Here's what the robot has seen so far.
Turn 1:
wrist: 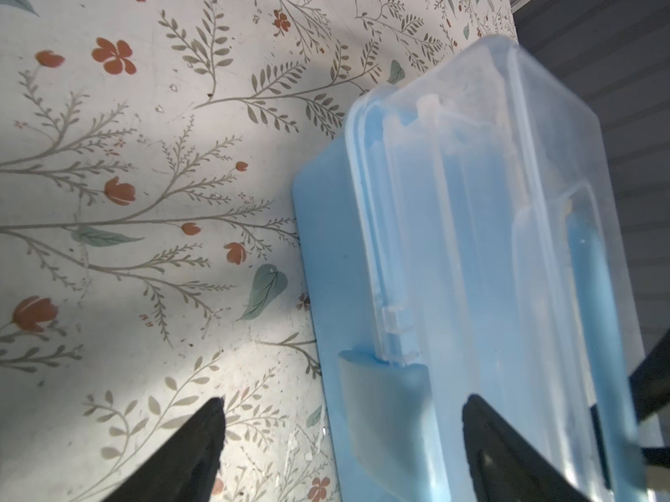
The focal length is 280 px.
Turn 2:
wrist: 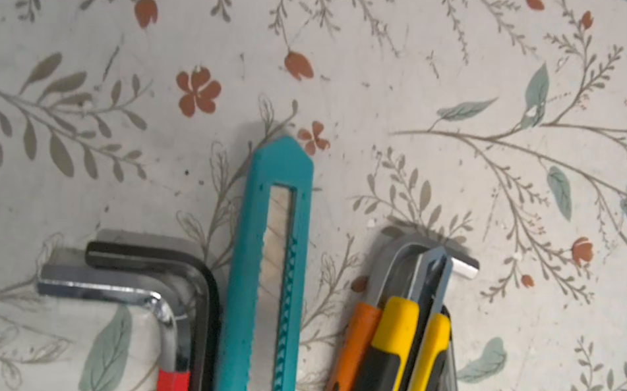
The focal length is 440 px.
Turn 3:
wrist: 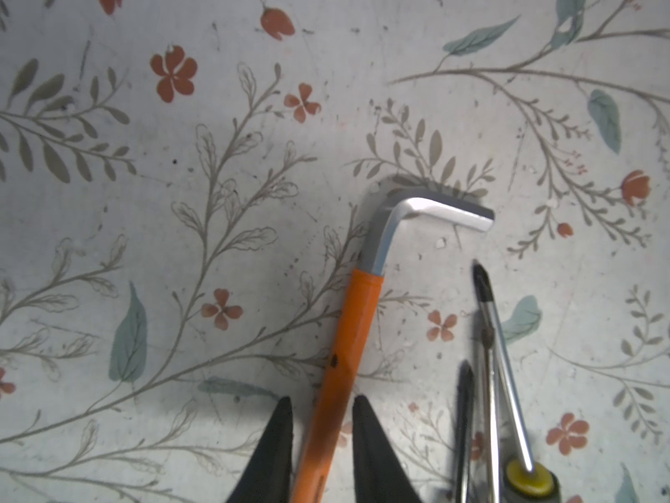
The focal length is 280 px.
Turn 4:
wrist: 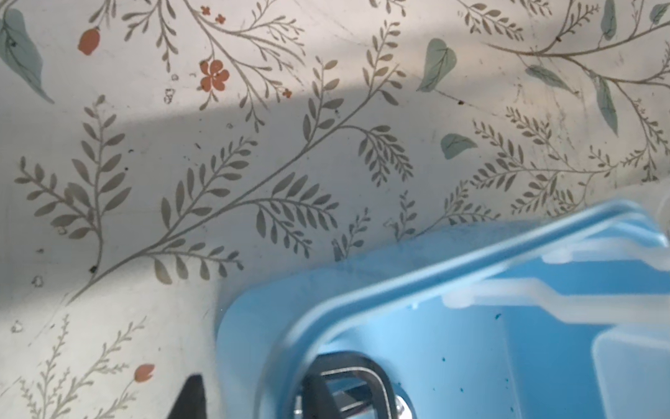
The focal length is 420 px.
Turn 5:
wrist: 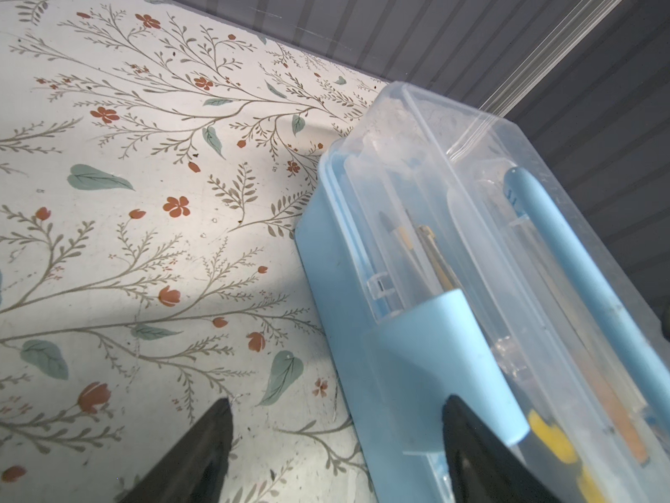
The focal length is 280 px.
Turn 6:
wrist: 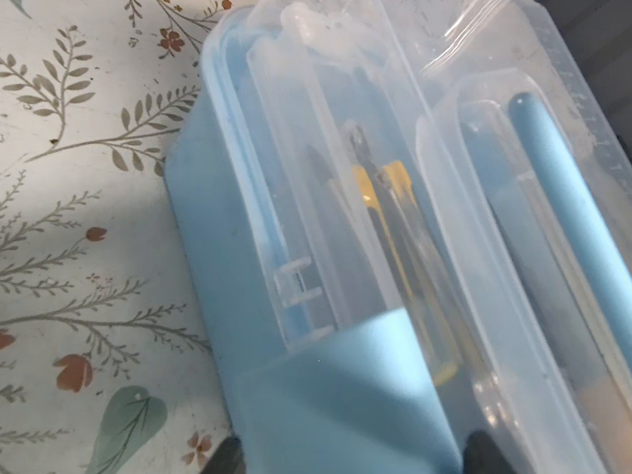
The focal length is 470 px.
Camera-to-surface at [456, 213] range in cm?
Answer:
Roughly 10.8 cm.
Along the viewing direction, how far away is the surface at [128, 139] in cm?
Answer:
Approximately 20.9 cm.
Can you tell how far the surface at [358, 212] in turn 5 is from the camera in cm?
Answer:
The camera is 15.5 cm from the surface at [358, 212] in turn 5.
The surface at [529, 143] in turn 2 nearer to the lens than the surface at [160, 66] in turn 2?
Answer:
No
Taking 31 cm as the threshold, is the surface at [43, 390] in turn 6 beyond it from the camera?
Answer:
No
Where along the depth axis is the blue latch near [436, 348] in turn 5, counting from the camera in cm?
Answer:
Estimated at 11.0 cm.
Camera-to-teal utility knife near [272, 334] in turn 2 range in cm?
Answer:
Estimated at 16.1 cm.
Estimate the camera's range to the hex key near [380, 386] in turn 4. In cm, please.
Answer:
Roughly 17.3 cm.
